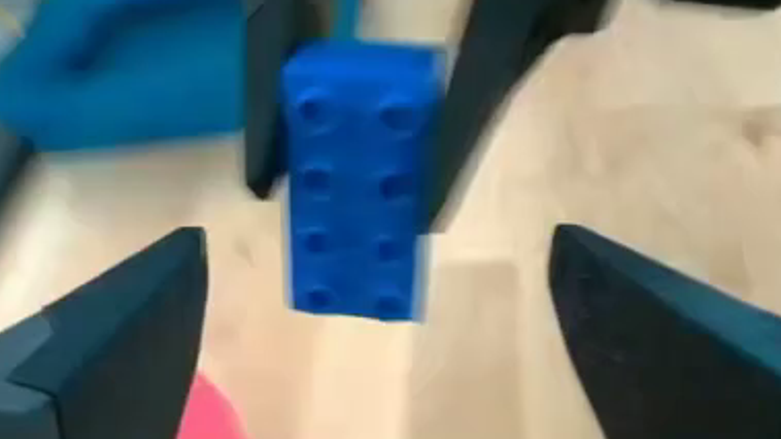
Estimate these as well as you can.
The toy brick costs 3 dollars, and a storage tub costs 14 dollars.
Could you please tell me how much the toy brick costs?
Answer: 3 dollars
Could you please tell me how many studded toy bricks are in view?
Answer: Just one
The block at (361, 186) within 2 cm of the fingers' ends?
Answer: No
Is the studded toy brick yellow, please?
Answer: No, the studded toy brick is blue.
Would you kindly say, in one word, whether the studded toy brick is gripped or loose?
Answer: Gripped
